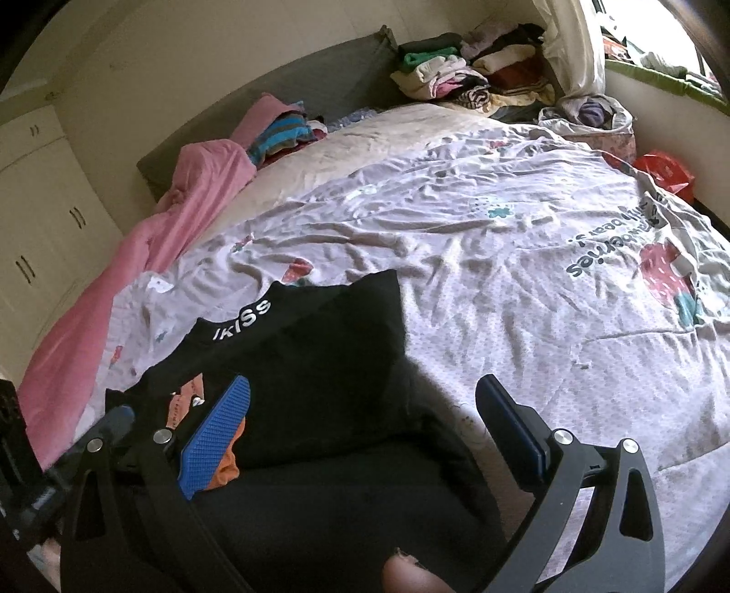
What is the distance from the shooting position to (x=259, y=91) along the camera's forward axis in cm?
143.7

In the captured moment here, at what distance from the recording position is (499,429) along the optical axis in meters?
0.08

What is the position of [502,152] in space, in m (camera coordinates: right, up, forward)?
(0.277, 0.291, 0.448)

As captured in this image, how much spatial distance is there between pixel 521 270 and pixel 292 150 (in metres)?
1.54

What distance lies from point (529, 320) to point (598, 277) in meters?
0.09

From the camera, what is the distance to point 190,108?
1493mm

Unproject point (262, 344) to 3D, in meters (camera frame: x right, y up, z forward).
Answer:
(-0.109, -0.048, 0.287)

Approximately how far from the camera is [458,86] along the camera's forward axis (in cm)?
112.5

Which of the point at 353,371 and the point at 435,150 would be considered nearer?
the point at 353,371

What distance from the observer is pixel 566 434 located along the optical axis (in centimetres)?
6.0

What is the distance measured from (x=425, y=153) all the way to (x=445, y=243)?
1.120ft

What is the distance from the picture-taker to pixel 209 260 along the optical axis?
0.55 m

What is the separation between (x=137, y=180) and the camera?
1699 mm

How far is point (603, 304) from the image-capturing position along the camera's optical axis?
0.17 meters

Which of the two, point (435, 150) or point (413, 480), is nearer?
point (413, 480)

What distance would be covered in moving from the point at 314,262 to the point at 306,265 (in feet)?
0.05

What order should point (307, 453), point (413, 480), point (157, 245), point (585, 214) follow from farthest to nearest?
point (157, 245) > point (585, 214) > point (307, 453) > point (413, 480)

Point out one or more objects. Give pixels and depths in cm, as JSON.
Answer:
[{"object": "sheet", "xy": [525, 274], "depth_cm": 23.7}]
